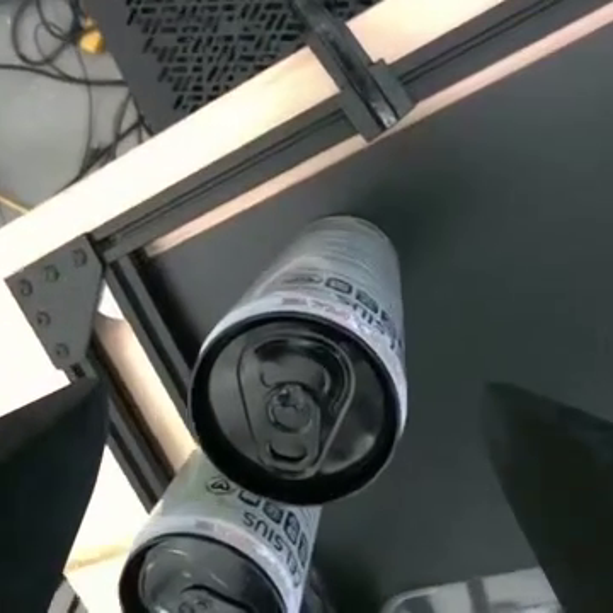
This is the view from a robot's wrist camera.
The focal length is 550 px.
<question>what depth is the can at (297, 389) at
In centimetres, please. Round it. Answer in JSON.</question>
<answer>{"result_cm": 14}</answer>
